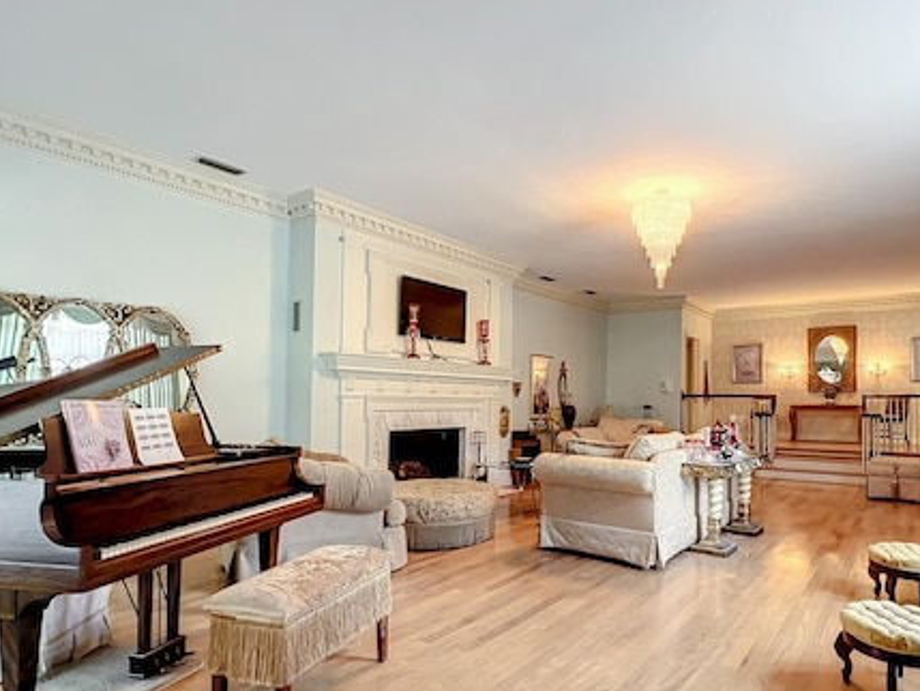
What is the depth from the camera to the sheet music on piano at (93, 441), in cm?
207.0
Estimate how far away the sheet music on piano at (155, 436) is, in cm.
232.6
